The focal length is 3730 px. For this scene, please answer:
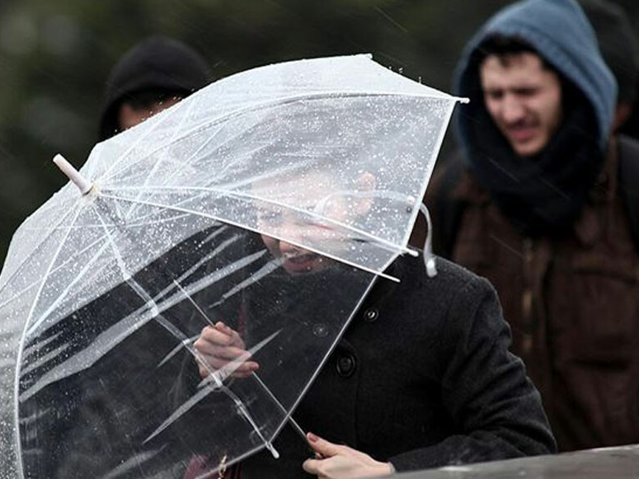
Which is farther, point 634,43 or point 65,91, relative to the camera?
point 65,91

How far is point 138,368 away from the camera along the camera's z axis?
7.12 meters

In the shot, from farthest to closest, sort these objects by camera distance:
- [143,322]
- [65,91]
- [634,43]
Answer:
[65,91] > [634,43] > [143,322]

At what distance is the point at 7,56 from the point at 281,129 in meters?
15.3

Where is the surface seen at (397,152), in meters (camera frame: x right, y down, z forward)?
(0.15, -0.17, 7.21)

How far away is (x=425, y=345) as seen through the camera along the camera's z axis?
24.0 feet

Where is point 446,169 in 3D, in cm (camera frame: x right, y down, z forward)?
(39, -21, 1144)

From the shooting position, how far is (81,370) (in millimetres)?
7133

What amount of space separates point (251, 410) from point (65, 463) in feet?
1.29

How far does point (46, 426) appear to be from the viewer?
718cm

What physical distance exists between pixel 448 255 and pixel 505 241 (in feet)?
1.10

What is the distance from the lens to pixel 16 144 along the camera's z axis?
22.3 m

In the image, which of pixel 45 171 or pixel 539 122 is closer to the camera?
pixel 539 122

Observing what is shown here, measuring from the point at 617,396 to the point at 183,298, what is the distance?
349 centimetres

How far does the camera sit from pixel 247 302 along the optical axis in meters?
7.09

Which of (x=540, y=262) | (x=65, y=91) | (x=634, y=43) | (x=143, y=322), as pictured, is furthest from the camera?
(x=65, y=91)

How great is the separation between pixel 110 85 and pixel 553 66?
1.54 m

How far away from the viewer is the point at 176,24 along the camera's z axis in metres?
21.7

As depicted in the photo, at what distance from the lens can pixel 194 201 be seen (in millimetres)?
7063

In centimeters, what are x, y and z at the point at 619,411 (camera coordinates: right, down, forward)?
(83, 48, 1037)

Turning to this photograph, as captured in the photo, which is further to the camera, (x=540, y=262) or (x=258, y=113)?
(x=540, y=262)

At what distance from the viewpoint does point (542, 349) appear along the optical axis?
10445 mm

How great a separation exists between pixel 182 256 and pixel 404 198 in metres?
0.44
